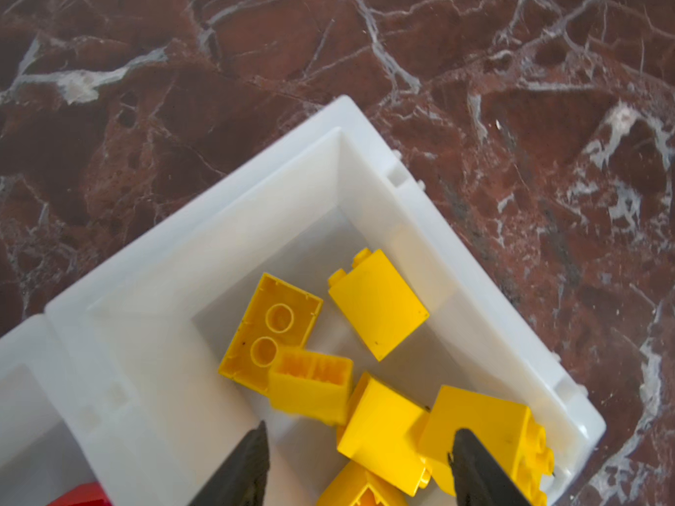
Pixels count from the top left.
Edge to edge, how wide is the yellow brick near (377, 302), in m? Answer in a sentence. The real width of the yellow brick near (377, 302) is roughly 0.032 m.
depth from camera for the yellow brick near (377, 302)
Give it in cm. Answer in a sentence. The depth of the yellow brick near (377, 302) is 15.6 cm.
